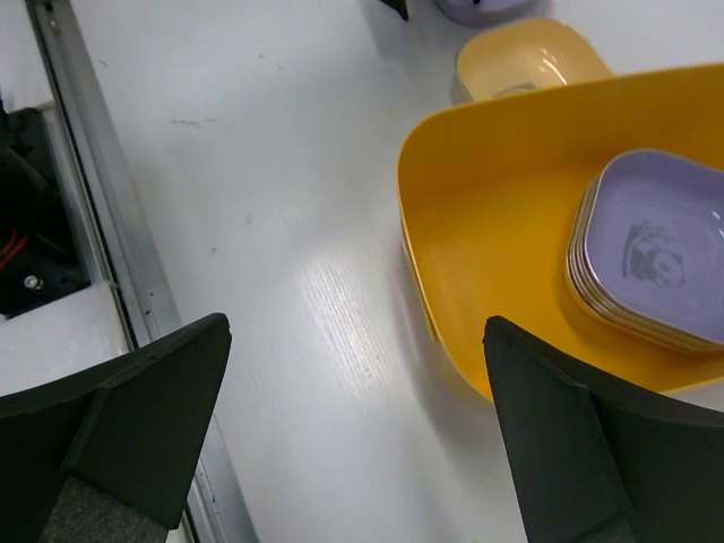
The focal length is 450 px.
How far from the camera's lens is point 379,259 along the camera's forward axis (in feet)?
1.269

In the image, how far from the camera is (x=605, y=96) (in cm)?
32.3

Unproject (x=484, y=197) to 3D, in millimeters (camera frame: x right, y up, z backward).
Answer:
(101, 63, -398)

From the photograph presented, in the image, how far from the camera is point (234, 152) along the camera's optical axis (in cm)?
42.0

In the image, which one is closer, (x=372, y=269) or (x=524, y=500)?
(x=524, y=500)

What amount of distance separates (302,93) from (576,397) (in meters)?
0.431

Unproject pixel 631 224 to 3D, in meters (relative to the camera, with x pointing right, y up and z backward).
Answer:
(0.211, 0.036, -0.358)

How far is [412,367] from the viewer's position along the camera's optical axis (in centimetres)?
35.6

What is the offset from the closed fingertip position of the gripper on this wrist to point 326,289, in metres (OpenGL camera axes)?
(-0.033, 0.002, -0.227)

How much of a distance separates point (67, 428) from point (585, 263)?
32.1 centimetres

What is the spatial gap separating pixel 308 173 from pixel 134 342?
208mm

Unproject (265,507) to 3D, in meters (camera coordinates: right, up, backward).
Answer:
(-0.077, -0.173, -0.318)

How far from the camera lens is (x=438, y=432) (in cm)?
33.9

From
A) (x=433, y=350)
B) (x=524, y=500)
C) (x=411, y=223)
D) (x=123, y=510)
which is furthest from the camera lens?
(x=411, y=223)

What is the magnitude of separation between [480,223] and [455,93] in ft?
0.495

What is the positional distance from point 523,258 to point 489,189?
6.8cm

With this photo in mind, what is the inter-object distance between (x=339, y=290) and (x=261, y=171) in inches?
5.43

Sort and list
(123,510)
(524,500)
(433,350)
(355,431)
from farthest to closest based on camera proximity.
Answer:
(433,350) → (355,431) → (524,500) → (123,510)

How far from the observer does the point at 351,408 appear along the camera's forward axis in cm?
34.3

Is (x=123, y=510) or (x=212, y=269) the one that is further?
(x=212, y=269)

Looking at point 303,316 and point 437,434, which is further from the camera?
point 303,316

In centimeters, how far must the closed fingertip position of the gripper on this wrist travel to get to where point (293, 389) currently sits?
21.9

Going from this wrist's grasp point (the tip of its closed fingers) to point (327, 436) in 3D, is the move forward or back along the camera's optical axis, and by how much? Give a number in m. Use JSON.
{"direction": "forward", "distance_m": 0.187}

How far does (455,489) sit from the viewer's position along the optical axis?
326mm

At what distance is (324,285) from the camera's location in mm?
377

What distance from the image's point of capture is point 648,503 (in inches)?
2.46

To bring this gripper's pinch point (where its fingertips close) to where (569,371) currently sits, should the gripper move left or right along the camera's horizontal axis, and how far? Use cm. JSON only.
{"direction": "right", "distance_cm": 4.8}
